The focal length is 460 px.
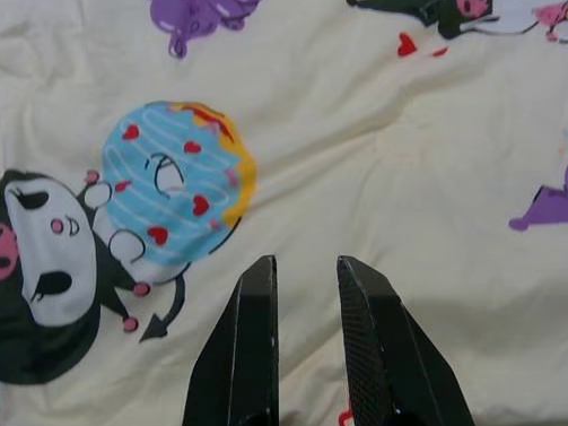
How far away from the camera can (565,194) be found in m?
0.33

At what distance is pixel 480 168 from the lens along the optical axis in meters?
0.35

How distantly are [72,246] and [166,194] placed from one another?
7.4 cm

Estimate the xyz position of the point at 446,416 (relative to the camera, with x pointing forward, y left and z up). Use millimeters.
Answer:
(68, -23, -29)

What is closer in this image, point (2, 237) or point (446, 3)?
point (2, 237)

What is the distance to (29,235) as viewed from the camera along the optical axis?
323mm

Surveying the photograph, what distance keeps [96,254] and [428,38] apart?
33.3 cm

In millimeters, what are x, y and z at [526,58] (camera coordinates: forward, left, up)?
(399, -204, 130)

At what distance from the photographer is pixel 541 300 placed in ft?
0.99

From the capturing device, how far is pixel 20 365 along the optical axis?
30.5 cm

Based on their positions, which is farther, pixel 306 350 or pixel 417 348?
pixel 306 350

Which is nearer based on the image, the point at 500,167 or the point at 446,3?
the point at 500,167

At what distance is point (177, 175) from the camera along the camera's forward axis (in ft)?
1.13

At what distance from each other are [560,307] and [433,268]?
0.262 ft

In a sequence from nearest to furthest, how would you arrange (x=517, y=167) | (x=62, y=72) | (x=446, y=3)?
1. (x=517, y=167)
2. (x=62, y=72)
3. (x=446, y=3)

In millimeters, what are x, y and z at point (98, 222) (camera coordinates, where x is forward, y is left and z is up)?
(327, 131, -7)

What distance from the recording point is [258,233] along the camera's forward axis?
32.7 cm

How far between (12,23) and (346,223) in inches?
13.36

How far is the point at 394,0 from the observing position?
44.3cm

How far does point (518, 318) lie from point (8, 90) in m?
0.42

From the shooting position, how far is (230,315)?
0.09 m

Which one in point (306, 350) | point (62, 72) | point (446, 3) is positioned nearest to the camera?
point (306, 350)

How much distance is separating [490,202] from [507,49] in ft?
0.52
